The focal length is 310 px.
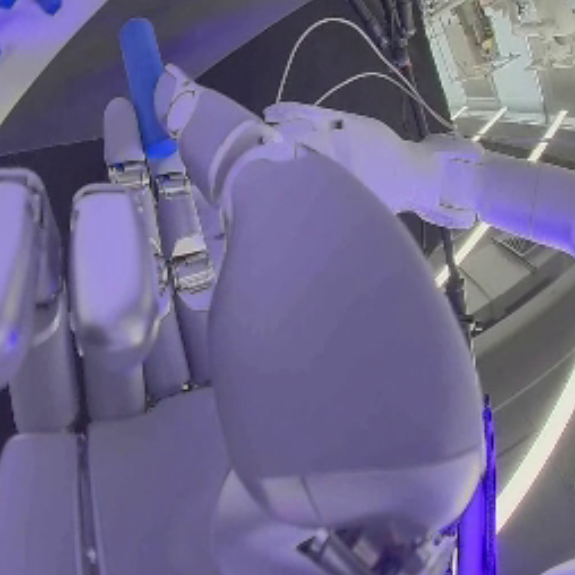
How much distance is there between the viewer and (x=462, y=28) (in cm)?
247.5

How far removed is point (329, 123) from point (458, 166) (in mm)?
228

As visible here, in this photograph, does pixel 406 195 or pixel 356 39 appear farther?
pixel 356 39

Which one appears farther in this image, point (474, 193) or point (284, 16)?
point (284, 16)

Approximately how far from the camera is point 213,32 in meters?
0.415

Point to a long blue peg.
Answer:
[146, 89]

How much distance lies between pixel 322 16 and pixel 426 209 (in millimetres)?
417

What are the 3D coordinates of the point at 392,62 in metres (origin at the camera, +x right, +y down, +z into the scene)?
(0.245, -0.380, 0.576)

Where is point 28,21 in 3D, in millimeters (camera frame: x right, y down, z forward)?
(-194, -151, 136)

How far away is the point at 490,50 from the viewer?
2536 millimetres

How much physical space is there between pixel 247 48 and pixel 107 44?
38.8 centimetres

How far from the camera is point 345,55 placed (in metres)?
0.572

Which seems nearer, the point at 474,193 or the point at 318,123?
the point at 318,123

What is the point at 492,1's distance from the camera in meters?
2.285

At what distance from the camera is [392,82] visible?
0.585 m

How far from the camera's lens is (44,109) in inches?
10.82

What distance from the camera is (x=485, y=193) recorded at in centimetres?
38.2

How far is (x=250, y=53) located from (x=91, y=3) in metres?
0.458
